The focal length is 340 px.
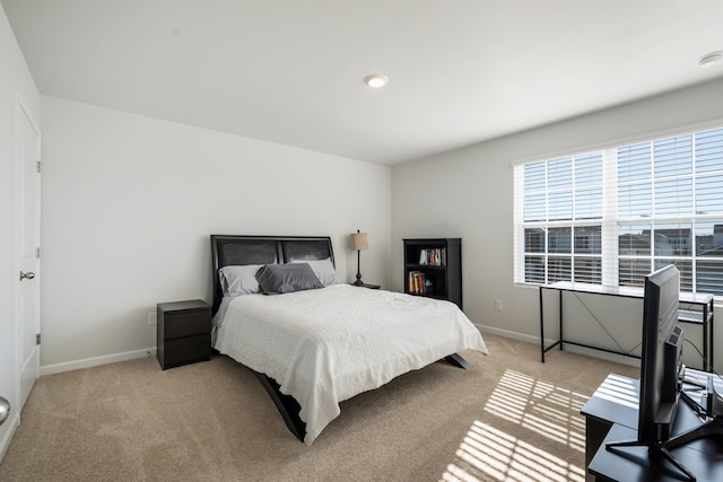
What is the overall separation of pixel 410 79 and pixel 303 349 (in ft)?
7.11

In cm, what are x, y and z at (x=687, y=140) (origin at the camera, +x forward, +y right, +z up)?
(296, 281, 87)

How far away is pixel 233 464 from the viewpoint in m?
1.81

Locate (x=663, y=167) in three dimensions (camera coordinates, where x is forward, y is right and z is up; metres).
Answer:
(3.09, 2.72, 0.66)

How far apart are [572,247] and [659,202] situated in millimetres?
849

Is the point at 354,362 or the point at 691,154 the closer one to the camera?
the point at 354,362

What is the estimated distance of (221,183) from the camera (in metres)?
3.94

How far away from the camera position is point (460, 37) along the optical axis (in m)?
2.15

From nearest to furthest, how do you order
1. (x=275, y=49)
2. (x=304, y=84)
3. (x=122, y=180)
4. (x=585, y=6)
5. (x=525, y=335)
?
1. (x=585, y=6)
2. (x=275, y=49)
3. (x=304, y=84)
4. (x=122, y=180)
5. (x=525, y=335)

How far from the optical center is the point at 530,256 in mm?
4055

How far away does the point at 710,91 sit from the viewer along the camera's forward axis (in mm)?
2799

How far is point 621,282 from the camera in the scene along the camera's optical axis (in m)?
3.36

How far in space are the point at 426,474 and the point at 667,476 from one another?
1.18 metres

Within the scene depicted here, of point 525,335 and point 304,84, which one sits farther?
point 525,335

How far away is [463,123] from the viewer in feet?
12.1

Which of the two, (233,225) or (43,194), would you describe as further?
(233,225)

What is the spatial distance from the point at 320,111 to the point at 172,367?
2.78 m

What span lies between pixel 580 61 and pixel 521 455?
8.52 feet

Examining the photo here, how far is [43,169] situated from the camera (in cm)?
296

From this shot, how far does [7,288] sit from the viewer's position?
1.97m

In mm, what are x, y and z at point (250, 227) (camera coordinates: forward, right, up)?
(4156, -1348, 164)

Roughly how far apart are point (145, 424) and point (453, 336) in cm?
230

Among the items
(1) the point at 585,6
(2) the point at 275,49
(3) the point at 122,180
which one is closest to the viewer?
(1) the point at 585,6
